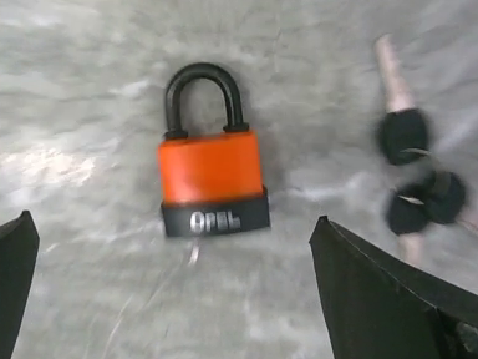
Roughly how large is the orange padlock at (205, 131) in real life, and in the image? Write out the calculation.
Physical size ≈ 7.1 cm
Edge pixels: (198, 64), (217, 235)
Size in the image = √((217 - 198)² + (235 - 64)²) = 172 px
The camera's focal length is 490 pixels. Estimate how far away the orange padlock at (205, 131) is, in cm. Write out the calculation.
Distance from the camera = focal length × physical size / size in the image = 490 × 7.1 / 172 = 20.2 cm
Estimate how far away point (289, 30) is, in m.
0.201
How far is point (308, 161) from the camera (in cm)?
21.7
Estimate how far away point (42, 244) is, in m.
0.242
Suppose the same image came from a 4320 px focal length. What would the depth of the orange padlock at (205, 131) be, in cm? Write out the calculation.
Distance from the camera = focal length × physical size / size in the image = 4320 × 7.1 / 172 = 178.3 cm
